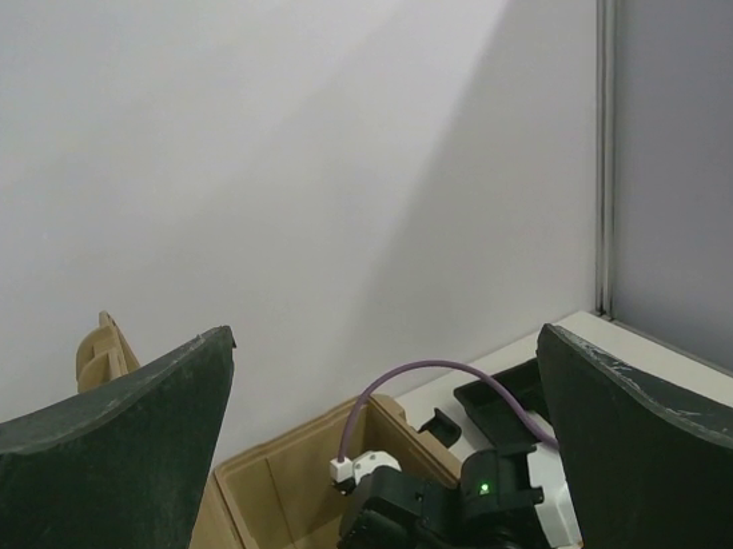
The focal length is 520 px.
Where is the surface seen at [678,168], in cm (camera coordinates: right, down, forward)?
(57.4, -19.4, 92.4)

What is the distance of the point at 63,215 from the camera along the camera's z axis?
0.66 meters

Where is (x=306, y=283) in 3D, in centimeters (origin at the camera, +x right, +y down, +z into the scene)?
(-9.5, 1.5, 83.8)

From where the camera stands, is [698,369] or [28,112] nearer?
[28,112]

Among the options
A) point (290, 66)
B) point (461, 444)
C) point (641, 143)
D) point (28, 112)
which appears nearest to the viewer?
point (28, 112)

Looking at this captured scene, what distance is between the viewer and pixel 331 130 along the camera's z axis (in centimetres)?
77.9

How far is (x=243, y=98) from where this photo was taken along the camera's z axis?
710 millimetres

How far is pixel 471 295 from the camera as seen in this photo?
100.5 centimetres

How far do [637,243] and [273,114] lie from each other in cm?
78.5

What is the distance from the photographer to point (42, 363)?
70.1cm

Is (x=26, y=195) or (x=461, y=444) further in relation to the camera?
(x=461, y=444)

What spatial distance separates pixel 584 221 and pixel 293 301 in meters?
0.65

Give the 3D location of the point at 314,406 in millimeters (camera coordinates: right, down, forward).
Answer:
(-91, 231, 919)

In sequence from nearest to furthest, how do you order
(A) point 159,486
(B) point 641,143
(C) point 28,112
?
(A) point 159,486
(C) point 28,112
(B) point 641,143

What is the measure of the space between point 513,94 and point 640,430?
3.005 ft

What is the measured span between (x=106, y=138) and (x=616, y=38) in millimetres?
886

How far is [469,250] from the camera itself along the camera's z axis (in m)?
0.97

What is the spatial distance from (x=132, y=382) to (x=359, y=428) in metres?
0.65

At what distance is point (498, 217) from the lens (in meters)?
0.97

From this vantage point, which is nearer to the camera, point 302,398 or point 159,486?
point 159,486

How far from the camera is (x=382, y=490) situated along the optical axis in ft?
1.40

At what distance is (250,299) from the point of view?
0.80m

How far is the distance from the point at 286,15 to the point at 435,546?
0.66 meters
